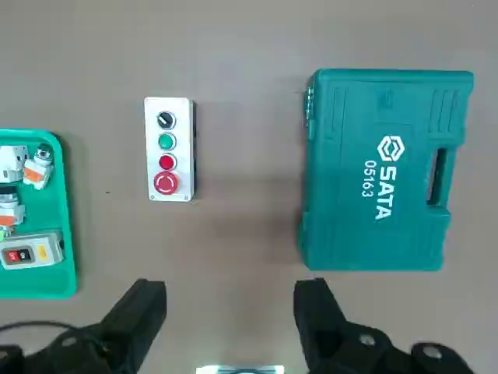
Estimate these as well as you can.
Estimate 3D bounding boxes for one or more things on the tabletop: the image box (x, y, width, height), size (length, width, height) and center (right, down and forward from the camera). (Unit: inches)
- teal plastic tool case: [299, 69, 174, 201]; [13.1, 10.1, 3.0]; [8.7, -1.0, 20.8] in

